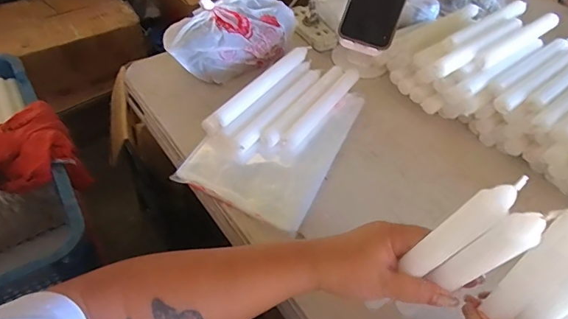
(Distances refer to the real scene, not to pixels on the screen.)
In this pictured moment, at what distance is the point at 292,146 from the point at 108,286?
264mm

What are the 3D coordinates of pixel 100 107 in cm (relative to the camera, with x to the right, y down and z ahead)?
(-55.4, -15.7, 123.3)

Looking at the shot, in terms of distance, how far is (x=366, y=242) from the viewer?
0.356m

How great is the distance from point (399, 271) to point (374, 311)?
0.085m

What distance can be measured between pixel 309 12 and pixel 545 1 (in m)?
0.621

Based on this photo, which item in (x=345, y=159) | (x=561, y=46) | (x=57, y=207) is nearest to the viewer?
(x=345, y=159)

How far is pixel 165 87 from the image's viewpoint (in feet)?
1.920

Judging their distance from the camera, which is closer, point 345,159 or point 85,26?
point 345,159

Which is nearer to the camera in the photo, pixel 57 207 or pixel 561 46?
pixel 561 46

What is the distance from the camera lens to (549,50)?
0.587 meters

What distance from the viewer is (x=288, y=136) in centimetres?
52.3

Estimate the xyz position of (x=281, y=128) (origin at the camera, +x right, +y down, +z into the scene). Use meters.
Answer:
(-0.003, -0.040, 0.530)

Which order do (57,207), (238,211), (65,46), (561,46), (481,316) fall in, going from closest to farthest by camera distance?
(481,316)
(238,211)
(561,46)
(57,207)
(65,46)

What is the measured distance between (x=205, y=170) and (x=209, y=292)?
0.174 m

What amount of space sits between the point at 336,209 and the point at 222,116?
182 millimetres

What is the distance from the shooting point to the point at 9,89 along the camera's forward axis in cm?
80.4

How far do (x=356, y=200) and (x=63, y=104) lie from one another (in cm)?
104.4

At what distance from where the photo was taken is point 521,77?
0.534 m

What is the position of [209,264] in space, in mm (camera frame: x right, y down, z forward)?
(-65, 91, 365)

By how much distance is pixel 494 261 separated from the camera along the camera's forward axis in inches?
11.45

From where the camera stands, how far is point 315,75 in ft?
1.999

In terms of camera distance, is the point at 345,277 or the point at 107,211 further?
the point at 107,211

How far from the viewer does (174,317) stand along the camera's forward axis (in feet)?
1.120
